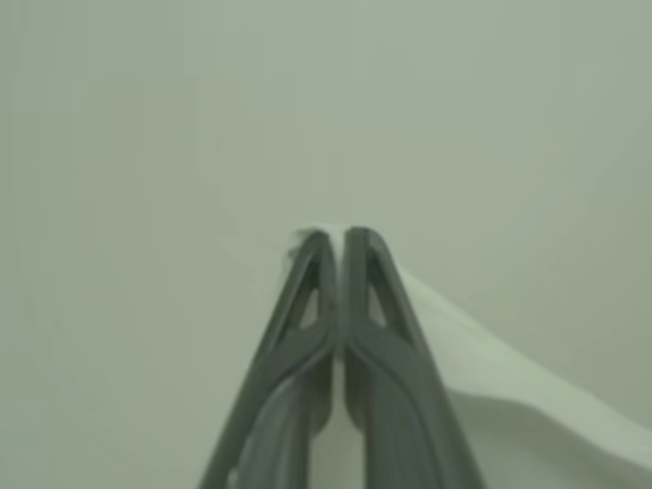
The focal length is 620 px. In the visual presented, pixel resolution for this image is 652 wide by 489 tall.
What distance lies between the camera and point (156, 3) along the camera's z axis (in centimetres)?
43.5

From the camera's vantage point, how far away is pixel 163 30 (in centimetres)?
43.5

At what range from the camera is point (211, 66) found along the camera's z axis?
44.5 centimetres

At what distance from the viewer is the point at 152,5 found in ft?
1.423

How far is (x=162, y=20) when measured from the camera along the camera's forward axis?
1.426 feet

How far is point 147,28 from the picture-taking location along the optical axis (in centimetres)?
43.2
